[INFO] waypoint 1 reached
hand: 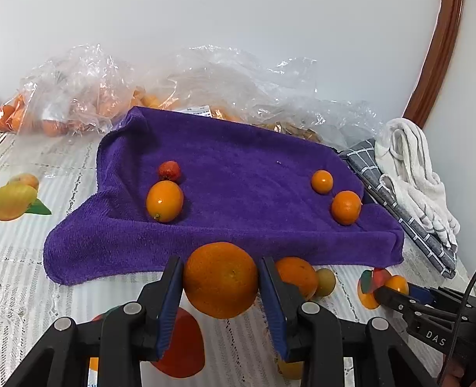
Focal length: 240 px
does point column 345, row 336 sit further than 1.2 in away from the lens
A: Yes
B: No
A

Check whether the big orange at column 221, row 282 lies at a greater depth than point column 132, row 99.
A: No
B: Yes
A

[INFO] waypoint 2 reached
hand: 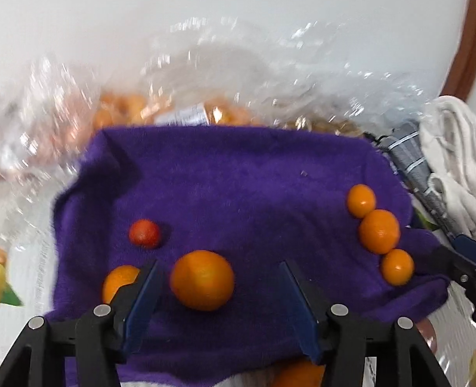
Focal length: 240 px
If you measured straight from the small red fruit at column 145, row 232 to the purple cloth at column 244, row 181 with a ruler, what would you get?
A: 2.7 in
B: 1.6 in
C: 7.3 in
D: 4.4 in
D

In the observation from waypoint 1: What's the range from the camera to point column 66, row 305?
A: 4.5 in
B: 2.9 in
A

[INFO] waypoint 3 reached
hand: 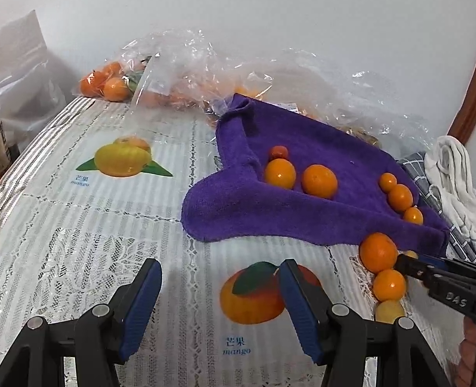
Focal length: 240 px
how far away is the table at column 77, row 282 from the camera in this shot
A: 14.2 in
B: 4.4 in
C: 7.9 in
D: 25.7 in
B

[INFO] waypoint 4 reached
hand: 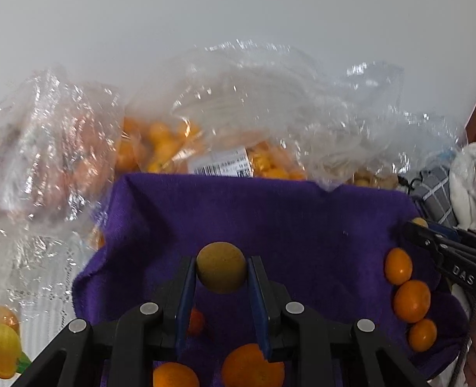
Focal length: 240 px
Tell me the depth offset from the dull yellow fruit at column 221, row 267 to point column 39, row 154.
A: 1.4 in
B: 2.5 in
A

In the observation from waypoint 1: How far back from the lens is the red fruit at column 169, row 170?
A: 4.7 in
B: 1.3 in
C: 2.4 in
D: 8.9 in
D

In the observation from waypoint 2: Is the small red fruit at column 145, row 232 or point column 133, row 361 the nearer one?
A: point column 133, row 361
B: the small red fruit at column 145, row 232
A

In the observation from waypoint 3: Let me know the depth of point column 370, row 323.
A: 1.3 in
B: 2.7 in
B

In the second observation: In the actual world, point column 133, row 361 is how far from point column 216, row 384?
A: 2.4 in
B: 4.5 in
A

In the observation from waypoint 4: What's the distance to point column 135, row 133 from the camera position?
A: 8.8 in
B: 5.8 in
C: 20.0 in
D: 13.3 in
A

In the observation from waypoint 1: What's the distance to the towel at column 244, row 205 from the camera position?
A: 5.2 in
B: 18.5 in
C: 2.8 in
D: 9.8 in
D

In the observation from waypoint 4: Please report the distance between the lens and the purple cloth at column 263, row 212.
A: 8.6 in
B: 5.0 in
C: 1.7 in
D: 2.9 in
A

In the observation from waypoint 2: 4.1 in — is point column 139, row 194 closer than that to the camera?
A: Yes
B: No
B

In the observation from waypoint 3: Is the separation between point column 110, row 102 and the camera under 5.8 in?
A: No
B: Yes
A

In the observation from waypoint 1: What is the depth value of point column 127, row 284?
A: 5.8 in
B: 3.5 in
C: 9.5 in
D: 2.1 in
A

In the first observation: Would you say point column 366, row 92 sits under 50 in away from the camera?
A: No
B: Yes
B

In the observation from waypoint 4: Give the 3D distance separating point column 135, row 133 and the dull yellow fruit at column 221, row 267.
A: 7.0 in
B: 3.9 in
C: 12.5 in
A

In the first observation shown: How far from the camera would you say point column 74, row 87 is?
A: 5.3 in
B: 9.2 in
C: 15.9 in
B

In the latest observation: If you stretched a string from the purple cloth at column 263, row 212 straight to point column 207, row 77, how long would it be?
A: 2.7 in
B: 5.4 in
B

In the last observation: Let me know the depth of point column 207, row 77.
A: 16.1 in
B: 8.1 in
B

